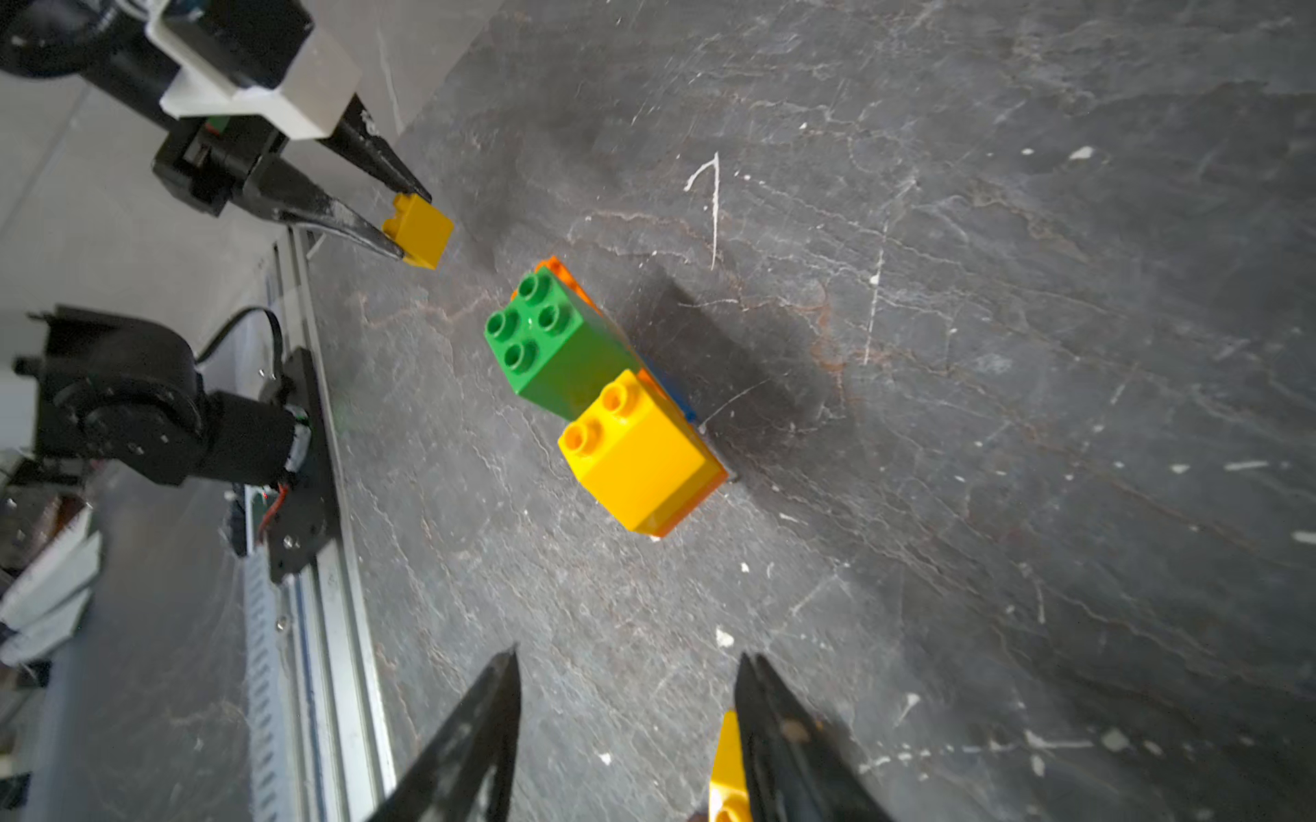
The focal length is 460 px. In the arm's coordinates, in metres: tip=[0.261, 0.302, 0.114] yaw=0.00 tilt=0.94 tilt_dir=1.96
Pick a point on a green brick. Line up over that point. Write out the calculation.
Green brick: pixel (559, 352)
Going straight down, the gripper lands at: (760, 645)
Error right in the image ≈ -0.031 m
Error up in the image ≈ 0.081 m
Image right, in the arm's axes = (cos(yaw), sin(yaw)) = (cos(0.00), sin(0.00)) = (1.000, 0.000)
Image up, in the arm's axes = (-sin(yaw), cos(yaw)) = (0.000, 1.000)
Move = error right × image right + error up × image up = -0.031 × (1.000, 0.000) + 0.081 × (0.000, 1.000) = (-0.031, 0.081) m
Goal = tip + move = (0.261, 0.302) + (-0.031, 0.081) = (0.230, 0.383) m
Length of the move = √((-0.031)² + 0.081²) = 0.087 m
Lined up already (within 0.02 m)? 0.087 ≥ 0.02, so no
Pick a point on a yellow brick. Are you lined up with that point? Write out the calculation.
Yellow brick: pixel (418, 227)
Going straight down, the gripper lands at: (760, 645)
Error right in the image ≈ -0.173 m
Error up in the image ≈ 0.214 m
Image right, in the arm's axes = (cos(yaw), sin(yaw)) = (cos(0.00), sin(0.00)) = (1.000, 0.000)
Image up, in the arm's axes = (-sin(yaw), cos(yaw)) = (0.000, 1.000)
Move = error right × image right + error up × image up = -0.173 × (1.000, 0.000) + 0.214 × (0.000, 1.000) = (-0.173, 0.214) m
Goal = tip + move = (0.261, 0.302) + (-0.173, 0.214) = (0.088, 0.516) m
Length of the move = √((-0.173)² + 0.214²) = 0.275 m
Lined up (within 0.02 m)? 0.275 ≥ 0.02, so no
